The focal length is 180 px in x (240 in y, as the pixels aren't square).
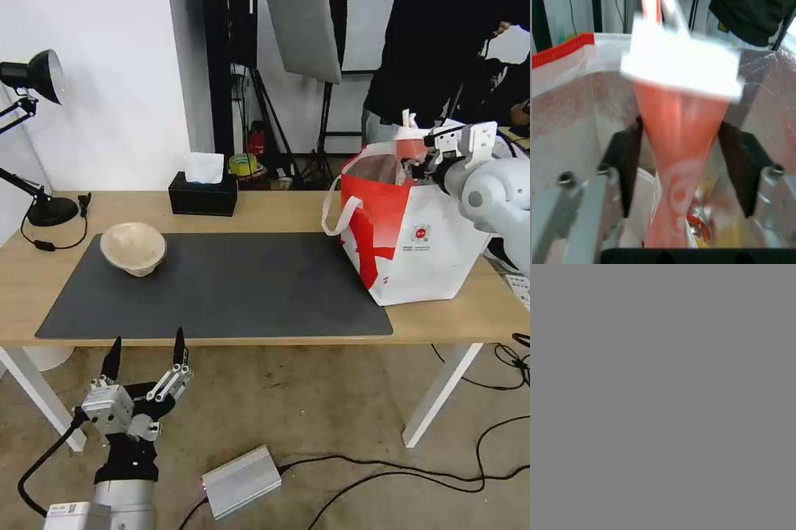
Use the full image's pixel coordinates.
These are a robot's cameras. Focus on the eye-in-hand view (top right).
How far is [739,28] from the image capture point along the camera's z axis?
2.418 feet

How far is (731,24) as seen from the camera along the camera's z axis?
751 millimetres

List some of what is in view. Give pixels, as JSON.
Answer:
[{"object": "red paper cup", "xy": [680, 139]}]

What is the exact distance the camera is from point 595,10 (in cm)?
105.8

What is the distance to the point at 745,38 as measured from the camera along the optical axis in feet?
2.447

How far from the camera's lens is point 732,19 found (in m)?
0.743

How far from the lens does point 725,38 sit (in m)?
0.786

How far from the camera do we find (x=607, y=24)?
1402 millimetres

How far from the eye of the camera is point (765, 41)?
742mm
